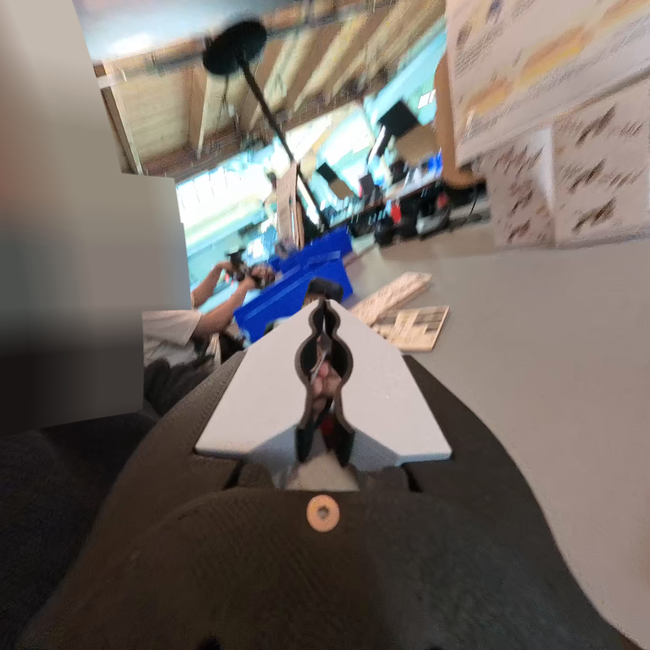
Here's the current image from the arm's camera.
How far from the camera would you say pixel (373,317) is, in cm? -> Roughly 48.0 cm from the viewpoint.
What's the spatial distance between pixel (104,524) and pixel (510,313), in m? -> I'd say 0.382 m.
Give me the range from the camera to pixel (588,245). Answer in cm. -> Looks like 35.9 cm.
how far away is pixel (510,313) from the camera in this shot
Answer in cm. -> That's 32.5 cm.
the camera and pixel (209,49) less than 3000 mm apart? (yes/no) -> yes
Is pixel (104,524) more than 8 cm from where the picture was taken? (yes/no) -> no
